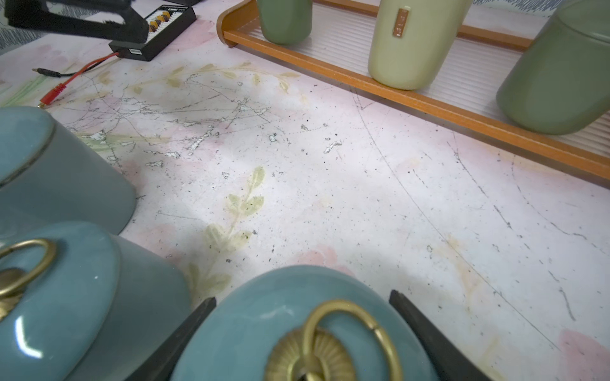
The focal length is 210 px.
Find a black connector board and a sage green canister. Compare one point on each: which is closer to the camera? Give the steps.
Black connector board: at (166, 25), depth ≈ 35.9 cm
Sage green canister: at (284, 16), depth ≈ 27.2 cm
Compare the depths: 27.2 < 35.9
Closer: sage green canister
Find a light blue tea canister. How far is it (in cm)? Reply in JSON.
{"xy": [96, 300], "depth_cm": 8.7}
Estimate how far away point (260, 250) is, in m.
0.175
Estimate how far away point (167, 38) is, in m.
0.357
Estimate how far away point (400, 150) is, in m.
0.221
